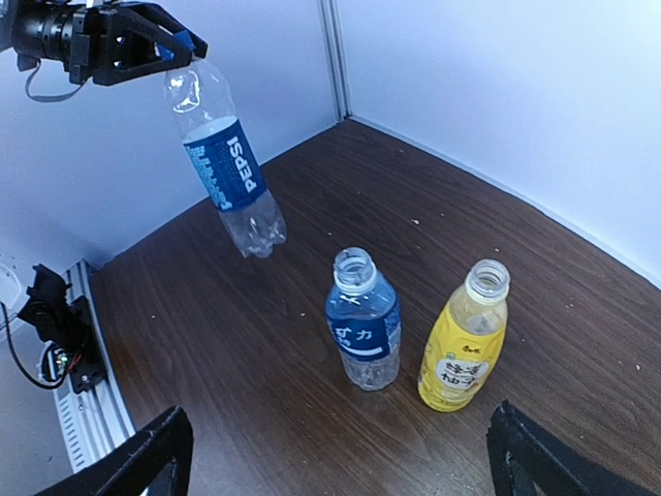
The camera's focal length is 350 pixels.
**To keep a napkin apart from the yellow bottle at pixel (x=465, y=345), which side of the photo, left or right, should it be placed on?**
left

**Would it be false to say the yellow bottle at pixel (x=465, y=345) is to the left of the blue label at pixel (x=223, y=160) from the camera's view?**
yes

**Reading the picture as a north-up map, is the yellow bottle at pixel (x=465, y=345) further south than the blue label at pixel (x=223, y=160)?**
yes

